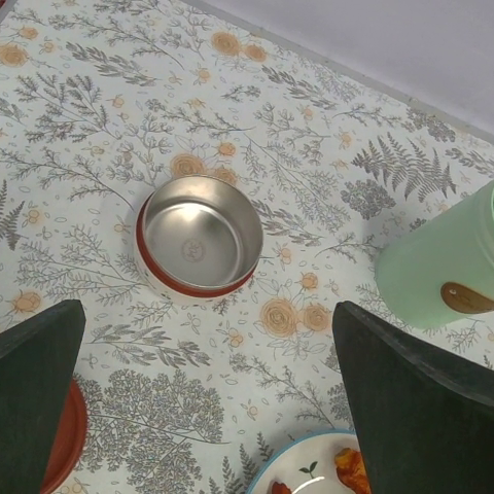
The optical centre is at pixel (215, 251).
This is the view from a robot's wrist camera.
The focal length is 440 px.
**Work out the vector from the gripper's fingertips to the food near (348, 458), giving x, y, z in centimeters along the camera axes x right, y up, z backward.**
[11.6, -15.8, -22.7]

